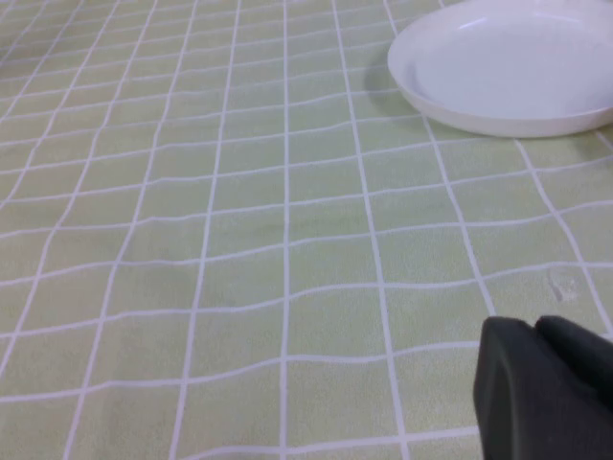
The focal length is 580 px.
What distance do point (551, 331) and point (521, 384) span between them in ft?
0.08

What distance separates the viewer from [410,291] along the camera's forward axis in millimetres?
278

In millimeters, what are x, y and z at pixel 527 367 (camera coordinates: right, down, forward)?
(34, 20, 88)

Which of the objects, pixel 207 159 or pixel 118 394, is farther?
pixel 207 159

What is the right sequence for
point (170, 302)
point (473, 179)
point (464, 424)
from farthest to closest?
point (473, 179)
point (170, 302)
point (464, 424)

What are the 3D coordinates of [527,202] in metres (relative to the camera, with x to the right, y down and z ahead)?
(0.120, -0.019, 0.311)

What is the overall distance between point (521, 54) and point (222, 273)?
28.0cm

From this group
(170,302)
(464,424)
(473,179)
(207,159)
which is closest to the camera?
(464,424)

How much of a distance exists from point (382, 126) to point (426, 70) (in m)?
0.07

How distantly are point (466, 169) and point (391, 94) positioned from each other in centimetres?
10.3

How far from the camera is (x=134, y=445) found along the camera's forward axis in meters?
0.24

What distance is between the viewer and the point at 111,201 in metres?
0.37

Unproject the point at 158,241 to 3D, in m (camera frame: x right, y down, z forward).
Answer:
(-0.083, 0.002, 0.333)

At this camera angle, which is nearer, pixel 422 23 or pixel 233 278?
pixel 233 278

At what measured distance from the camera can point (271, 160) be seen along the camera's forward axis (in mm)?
376

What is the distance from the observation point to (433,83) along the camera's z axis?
1.355 feet

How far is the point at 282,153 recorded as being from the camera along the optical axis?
380 mm

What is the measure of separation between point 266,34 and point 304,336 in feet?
1.13

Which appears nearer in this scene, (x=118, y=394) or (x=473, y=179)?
(x=118, y=394)

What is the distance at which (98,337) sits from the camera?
0.938 ft

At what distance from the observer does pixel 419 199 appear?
0.33m

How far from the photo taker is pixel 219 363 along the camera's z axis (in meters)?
0.26
